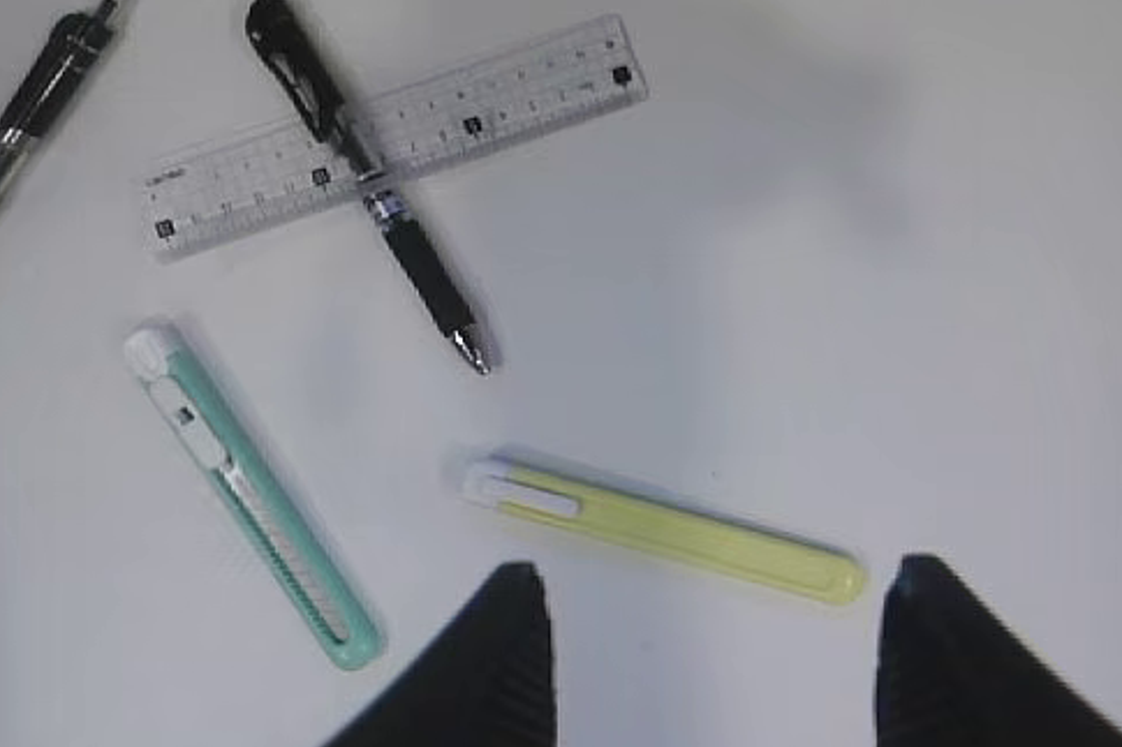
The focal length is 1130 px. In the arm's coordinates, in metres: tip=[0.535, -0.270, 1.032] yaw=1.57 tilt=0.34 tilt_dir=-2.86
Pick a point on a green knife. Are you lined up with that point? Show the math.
Green knife: pixel (253, 498)
Going straight down, the gripper lands at: (770, 360)
Offset right in the picture ~ -0.164 m
Offset up in the picture ~ -0.044 m
Picture right, in the arm's axes = (cos(yaw), sin(yaw)) = (cos(1.57), sin(1.57)) = (0.001, 1.000)
Picture up, in the arm's axes = (-sin(yaw), cos(yaw)) = (-1.000, 0.001)
Move = offset right * picture right + offset up * picture up = -0.164 * (0.001, 1.000) + (-0.044) * (-1.000, 0.001) = (0.044, -0.164) m
New position = tip + move = (0.535, -0.270) + (0.044, -0.164) = (0.579, -0.434) m
Distance to move = sqrt(0.044**2 + (-0.164)**2) = 0.170 m
Lined up (within 0.02 m)? 0.170 >= 0.02, so no
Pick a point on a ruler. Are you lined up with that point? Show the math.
Ruler: pixel (403, 132)
Going straight down, the gripper lands at: (770, 360)
Offset right in the picture ~ -0.117 m
Offset up in the picture ~ 0.072 m
Picture right, in the arm's axes = (cos(yaw), sin(yaw)) = (cos(1.57), sin(1.57)) = (0.001, 1.000)
Picture up, in the arm's axes = (-sin(yaw), cos(yaw)) = (-1.000, 0.001)
Move = offset right * picture right + offset up * picture up = -0.117 * (0.001, 1.000) + 0.072 * (-1.000, 0.001) = (-0.072, -0.117) m
New position = tip + move = (0.535, -0.270) + (-0.072, -0.117) = (0.463, -0.387) m
Distance to move = sqrt((-0.072)**2 + (-0.117)**2) = 0.137 m
Lined up (within 0.02 m)? 0.137 >= 0.02, so no
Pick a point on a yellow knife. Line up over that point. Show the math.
Yellow knife: pixel (665, 530)
Going straight down, the gripper lands at: (770, 360)
Offset right in the picture ~ -0.032 m
Offset up in the picture ~ -0.052 m
Picture right, in the arm's axes = (cos(yaw), sin(yaw)) = (cos(1.57), sin(1.57)) = (0.001, 1.000)
Picture up, in the arm's axes = (-sin(yaw), cos(yaw)) = (-1.000, 0.001)
Move = offset right * picture right + offset up * picture up = -0.032 * (0.001, 1.000) + (-0.052) * (-1.000, 0.001) = (0.052, -0.032) m
New position = tip + move = (0.535, -0.270) + (0.052, -0.032) = (0.587, -0.302) m
Distance to move = sqrt(0.052**2 + (-0.032)**2) = 0.061 m
Lined up before moving (within 0.02 m)? 0.061 >= 0.02, so no
